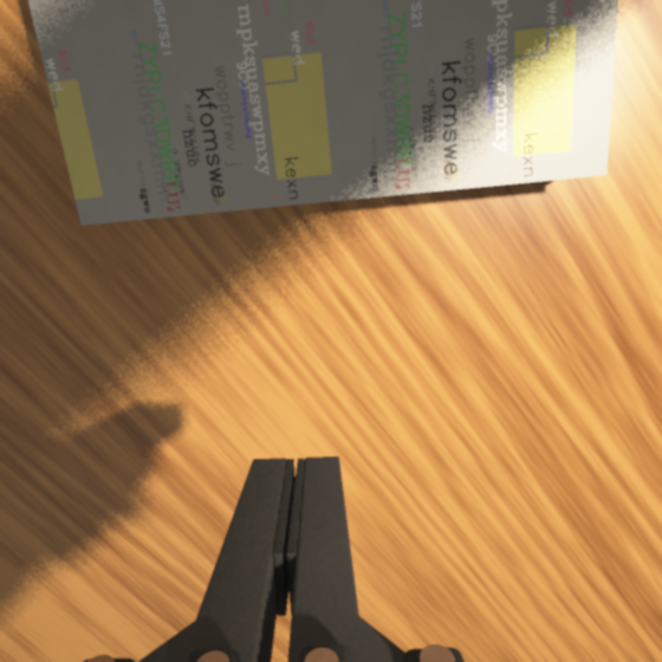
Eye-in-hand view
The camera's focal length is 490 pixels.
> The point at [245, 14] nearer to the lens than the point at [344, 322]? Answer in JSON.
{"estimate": true}
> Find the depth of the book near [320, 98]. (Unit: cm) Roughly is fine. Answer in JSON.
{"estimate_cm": 21}
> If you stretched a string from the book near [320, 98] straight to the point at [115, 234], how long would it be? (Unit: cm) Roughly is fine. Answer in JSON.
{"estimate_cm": 13}
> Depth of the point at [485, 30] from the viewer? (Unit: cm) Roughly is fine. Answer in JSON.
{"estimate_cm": 20}
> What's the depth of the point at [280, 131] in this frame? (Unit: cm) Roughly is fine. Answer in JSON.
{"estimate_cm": 21}
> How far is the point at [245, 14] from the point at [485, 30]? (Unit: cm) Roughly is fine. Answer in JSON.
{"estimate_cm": 10}
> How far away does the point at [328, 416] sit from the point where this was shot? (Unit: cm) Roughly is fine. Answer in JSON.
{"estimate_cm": 29}
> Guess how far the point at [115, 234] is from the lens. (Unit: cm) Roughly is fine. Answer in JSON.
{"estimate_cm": 26}
